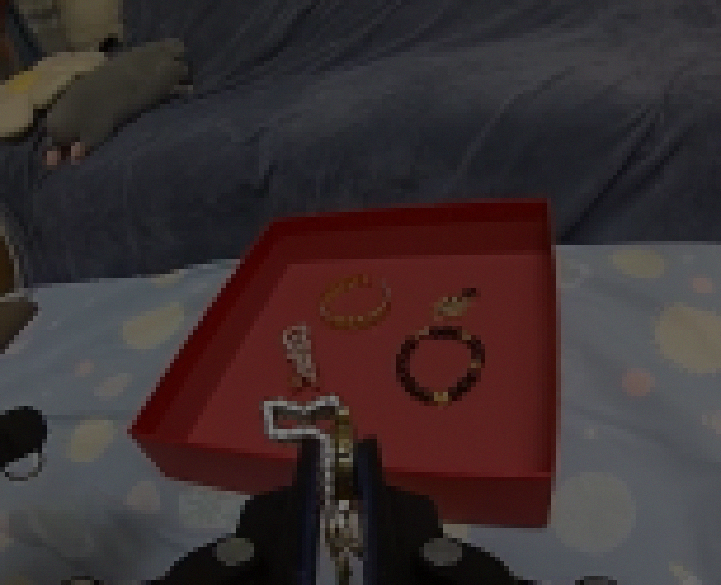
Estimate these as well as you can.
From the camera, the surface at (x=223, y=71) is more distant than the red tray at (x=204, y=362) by 92 centimetres.
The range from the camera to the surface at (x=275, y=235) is 45 centimetres.
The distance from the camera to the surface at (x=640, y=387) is 27 centimetres.
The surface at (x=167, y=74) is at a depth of 121 centimetres.
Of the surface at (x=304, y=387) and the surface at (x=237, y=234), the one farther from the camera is the surface at (x=237, y=234).
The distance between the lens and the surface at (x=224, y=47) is 130 centimetres.
